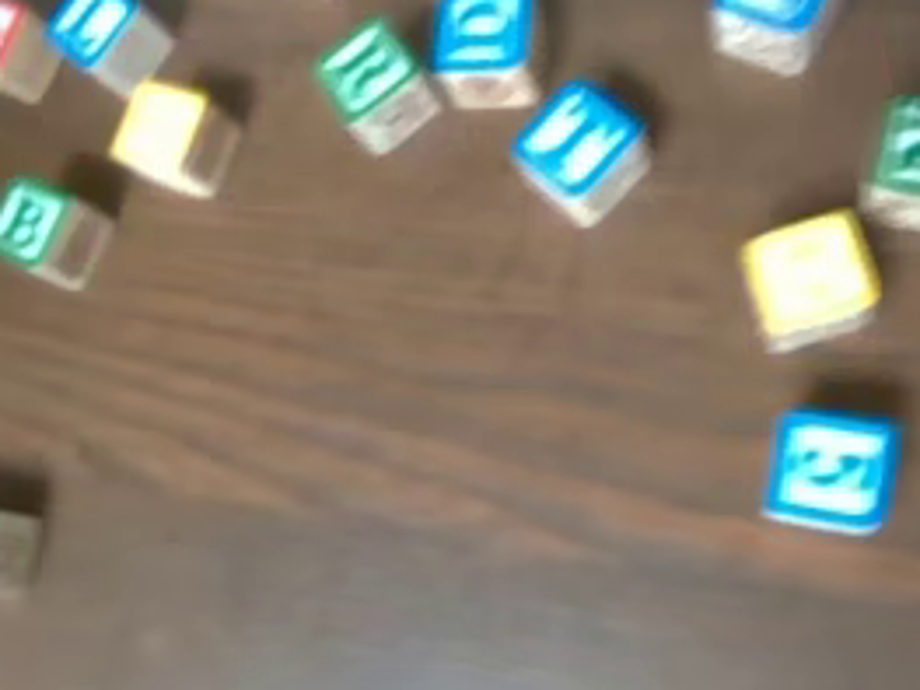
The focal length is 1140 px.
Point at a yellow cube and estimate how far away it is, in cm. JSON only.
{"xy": [809, 271], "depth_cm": 33.7}
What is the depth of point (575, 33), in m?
0.405
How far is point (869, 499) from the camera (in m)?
0.320
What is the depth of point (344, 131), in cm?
42.6
